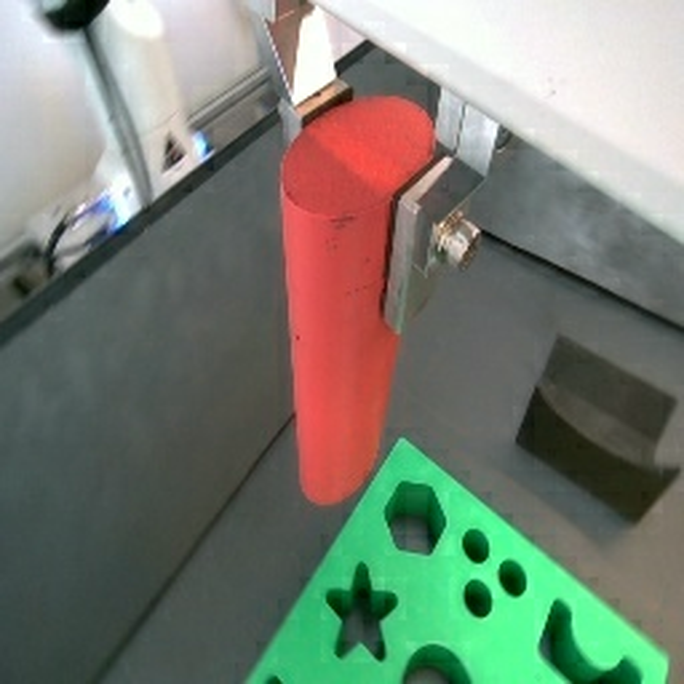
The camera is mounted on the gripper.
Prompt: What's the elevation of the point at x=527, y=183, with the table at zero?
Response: It's 5.7 cm up.

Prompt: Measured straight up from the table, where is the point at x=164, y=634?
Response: It's 0.0 cm up.

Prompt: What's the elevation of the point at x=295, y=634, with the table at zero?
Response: It's 4.9 cm up.

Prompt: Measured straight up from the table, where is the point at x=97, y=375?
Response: Its height is 12.1 cm.

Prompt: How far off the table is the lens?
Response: It's 39.3 cm up.

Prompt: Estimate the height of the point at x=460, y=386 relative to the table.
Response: Its height is 0.0 cm.

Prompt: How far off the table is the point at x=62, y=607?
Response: Its height is 4.5 cm.

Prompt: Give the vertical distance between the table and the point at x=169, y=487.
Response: It's 4.3 cm up.

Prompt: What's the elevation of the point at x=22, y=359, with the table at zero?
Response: Its height is 15.3 cm.

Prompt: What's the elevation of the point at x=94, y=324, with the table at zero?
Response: It's 14.2 cm up.

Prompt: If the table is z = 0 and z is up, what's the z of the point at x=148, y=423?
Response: It's 8.0 cm up.

